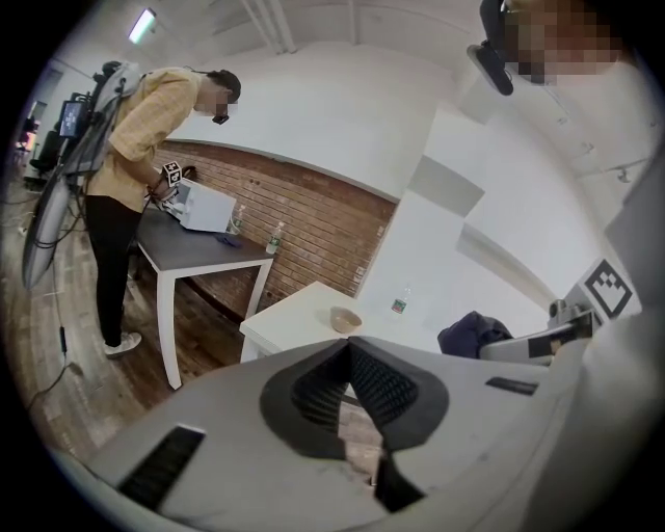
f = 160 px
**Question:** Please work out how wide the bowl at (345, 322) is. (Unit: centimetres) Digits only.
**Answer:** 10.1

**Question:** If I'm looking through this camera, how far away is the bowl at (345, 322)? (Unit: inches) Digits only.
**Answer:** 18.3

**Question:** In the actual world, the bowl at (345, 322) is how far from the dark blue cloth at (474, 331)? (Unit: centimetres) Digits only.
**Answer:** 38.0

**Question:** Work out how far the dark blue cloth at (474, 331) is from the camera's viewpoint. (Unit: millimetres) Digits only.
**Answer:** 123

